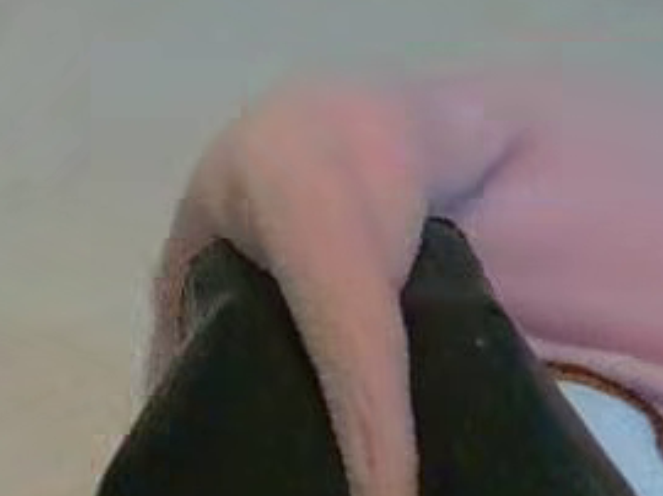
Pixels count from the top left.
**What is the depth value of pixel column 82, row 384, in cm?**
about 45.4 cm

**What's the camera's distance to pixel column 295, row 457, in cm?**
about 6.3 cm

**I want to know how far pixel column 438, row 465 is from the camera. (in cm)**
about 6.3 cm

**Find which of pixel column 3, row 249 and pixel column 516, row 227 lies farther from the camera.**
pixel column 3, row 249

